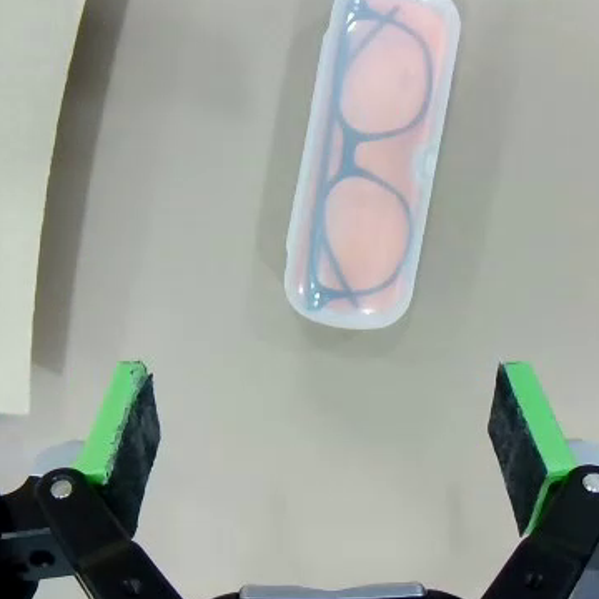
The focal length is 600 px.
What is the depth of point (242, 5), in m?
0.28
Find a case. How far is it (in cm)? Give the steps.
Pixel: (373, 150)
Opposite edges: (305, 140), (436, 164)
Span in the image = sqrt((436 - 305)**2 + (164 - 140)**2) = 133 px
Real span ~ 6.5 cm
Depth = focal length * real span / span in the image = 600 * 6.5 / 133 = 29.3 cm
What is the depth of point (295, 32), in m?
0.28
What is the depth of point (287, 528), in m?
0.31
